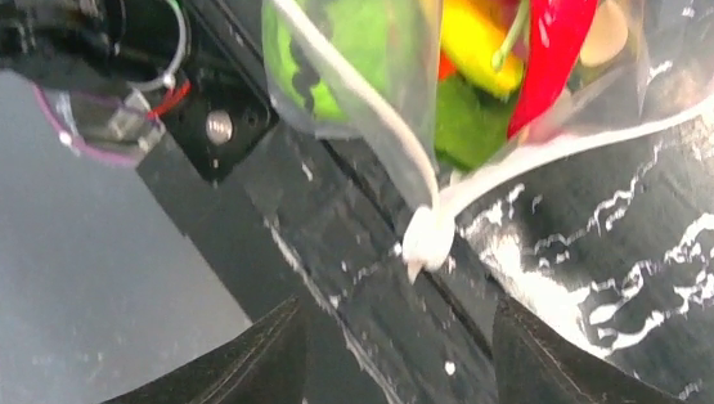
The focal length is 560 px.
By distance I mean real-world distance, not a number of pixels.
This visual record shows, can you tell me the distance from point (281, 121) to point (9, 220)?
26.6 cm

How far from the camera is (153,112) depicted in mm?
399

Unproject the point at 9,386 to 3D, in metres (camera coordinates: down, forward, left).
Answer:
(0.158, 0.488, 0.294)

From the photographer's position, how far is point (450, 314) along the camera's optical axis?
0.324 meters

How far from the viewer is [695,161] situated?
264mm

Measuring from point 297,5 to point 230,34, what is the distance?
274 millimetres

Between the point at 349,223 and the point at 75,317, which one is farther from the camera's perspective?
the point at 75,317

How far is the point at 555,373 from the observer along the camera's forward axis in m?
0.088

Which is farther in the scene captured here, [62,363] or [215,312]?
[62,363]

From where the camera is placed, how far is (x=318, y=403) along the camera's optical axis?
14.14 inches

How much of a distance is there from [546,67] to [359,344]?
0.747 feet

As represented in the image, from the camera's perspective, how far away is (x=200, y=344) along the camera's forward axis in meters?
0.398

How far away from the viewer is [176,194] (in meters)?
0.401

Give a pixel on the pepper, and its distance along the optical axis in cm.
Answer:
(556,14), 16.2 cm

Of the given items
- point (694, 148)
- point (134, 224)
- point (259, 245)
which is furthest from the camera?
point (134, 224)

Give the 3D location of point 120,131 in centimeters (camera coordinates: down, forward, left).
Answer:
(-4.9, 41.9, 16.9)

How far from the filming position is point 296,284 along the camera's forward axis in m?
0.363

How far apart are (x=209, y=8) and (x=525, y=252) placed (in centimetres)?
25.7
